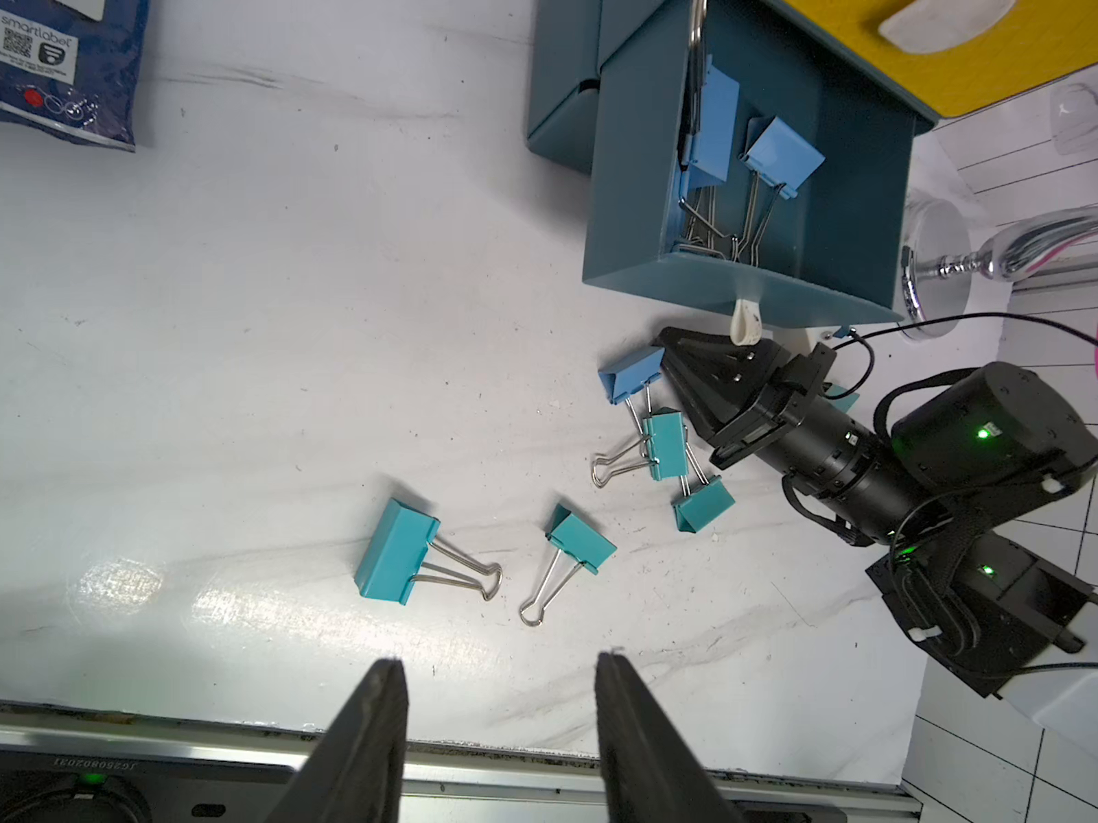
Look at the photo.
Suppose the light-blue binder clip located at x=403, y=541 is dragged straight away from the blue clip located at x=778, y=156. Which way does it move in the camera's view, right or left?
Answer:
left
If the image is revealed gradually from the bottom up, which of the blue clip located at x=778, y=156 or the light-blue binder clip located at x=403, y=541 appears last?
Answer:
the blue clip
Sweeping your gaze down the frame from its upper edge, which would you notice first, the light-blue binder clip located at x=403, y=541 or the blue clip located at x=778, y=156?
Answer:
the blue clip
If a sheet slid horizontally across the camera's lens and covered the blue clip located at x=778, y=156 before the light-blue binder clip located at x=403, y=541, which side did it come in from, right or left?
Answer:
right
